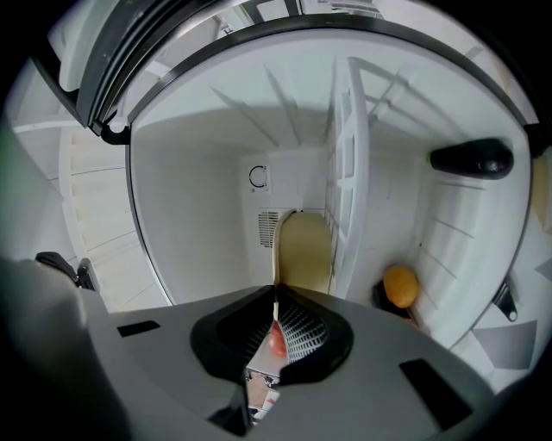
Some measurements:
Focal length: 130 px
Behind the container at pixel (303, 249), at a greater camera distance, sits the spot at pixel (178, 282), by 3.2 cm.
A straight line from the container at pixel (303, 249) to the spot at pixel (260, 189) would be 18.5 cm long.
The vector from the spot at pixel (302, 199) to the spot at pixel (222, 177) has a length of 15.5 cm.
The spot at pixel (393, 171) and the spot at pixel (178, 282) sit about 39.6 cm from each other.
